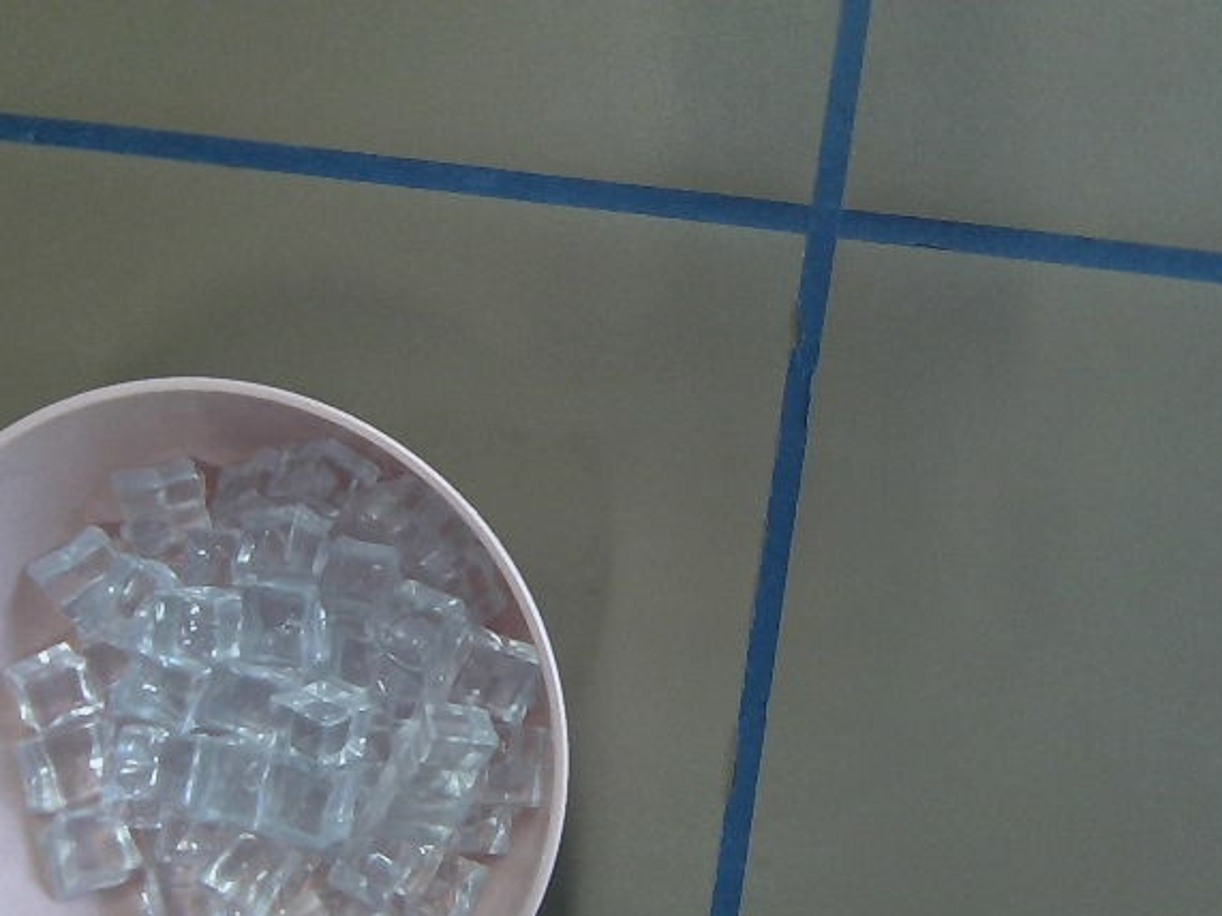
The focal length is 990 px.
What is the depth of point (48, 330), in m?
0.362
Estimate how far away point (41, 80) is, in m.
0.360
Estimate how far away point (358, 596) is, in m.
0.301
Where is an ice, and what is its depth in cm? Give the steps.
Pixel: (50, 683)
Edge pixels: (38, 654), (65, 717)
Span in the image = √((65 - 38)² + (717 - 654)²) = 69 px
True span ≈ 2.2 cm
Distance from the camera = focal length × true span / span in the image = 990 × 2.2 / 69 = 31.6 cm
